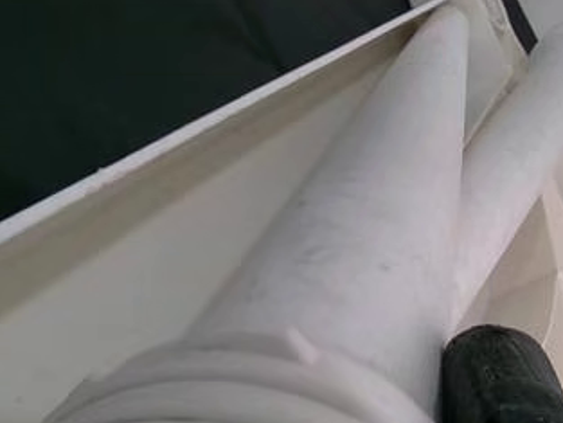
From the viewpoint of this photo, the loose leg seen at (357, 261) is 9.3 cm away.
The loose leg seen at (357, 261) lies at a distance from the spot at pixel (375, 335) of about 1.3 cm.
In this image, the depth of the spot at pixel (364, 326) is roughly 8.3 cm.
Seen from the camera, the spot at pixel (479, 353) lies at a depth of 8.3 cm.
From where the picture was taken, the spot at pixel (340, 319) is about 8.2 cm away.
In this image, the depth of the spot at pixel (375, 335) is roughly 8.2 cm.
